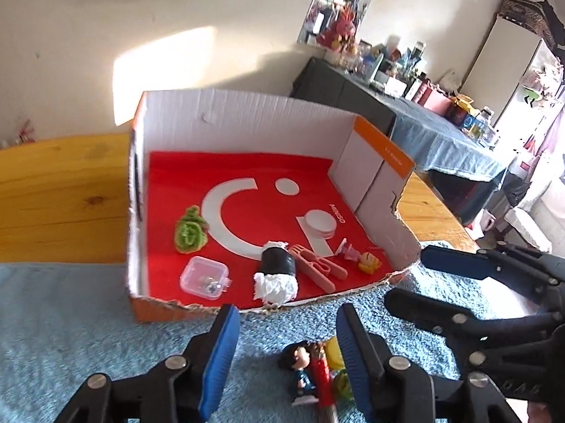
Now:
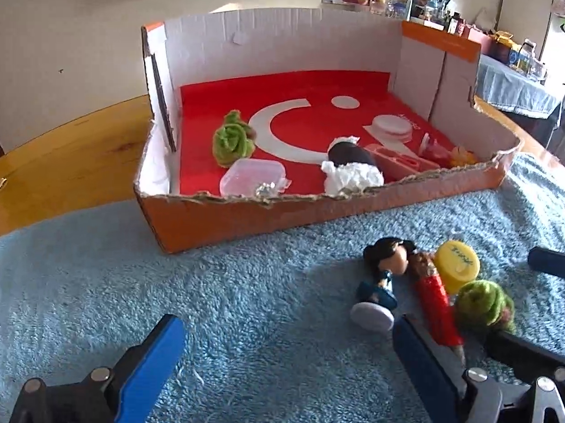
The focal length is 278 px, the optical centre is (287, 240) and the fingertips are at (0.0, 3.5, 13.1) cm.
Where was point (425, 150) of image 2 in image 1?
[340, 253]
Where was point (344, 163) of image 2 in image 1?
[271, 273]
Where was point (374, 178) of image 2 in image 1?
[290, 288]
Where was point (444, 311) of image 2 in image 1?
[326, 384]
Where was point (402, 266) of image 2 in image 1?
[305, 364]
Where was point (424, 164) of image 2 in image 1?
[334, 270]
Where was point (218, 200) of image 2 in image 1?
[184, 308]
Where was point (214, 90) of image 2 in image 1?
[179, 160]
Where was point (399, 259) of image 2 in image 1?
[302, 361]
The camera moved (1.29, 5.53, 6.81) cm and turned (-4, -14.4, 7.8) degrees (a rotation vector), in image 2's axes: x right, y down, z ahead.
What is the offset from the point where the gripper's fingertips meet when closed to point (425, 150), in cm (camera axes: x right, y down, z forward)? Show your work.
Same point in image 1: (340, 253)
Lens distortion: too large to triangulate
Depth by eye ≈ 20.1 cm
Right of the camera ≈ 11.4 cm
Down from the camera ≈ -7.5 cm
Offset = (right, down, depth) - fingertips = (11.4, -7.5, 20.1) - (0.0, 3.5, 13.1) = (11.4, -11.0, 7.0) cm
Is that point where the fingertips would close? no
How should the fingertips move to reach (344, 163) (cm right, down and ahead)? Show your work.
Same point in image 1: (271, 273)
Lens distortion: small
Corrected for the turn = (271, 273) rotated by (4, 14.4, -7.8) degrees = (345, 251)
Parallax in y = 251 - 163 = 88 px
Pixels from centre = 251 - 240 = 11 px
Depth = (focal length * move down - pixels from centre * move ahead) / parallax = (278 * 5.53 - 11 * 6.81) / 88 = (1537.34 - 74.91) / 88 = 1462.43 / 88 = 16.6 cm
Right of the camera ≈ 3.5 cm
Down from the camera ≈ -4.8 cm
Offset = (right, down, depth) - fingertips = (3.5, -4.8, 16.6) - (0.0, 3.5, 13.1) = (3.5, -8.3, 3.5) cm
Is that point where the fingertips would close? no
